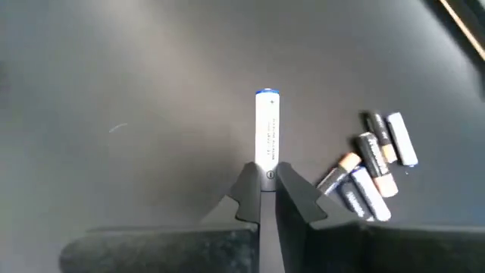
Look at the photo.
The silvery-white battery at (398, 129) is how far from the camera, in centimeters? 19.3 cm
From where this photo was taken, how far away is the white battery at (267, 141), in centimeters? 10.6 cm
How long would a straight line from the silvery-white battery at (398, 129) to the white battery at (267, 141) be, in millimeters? 144 mm
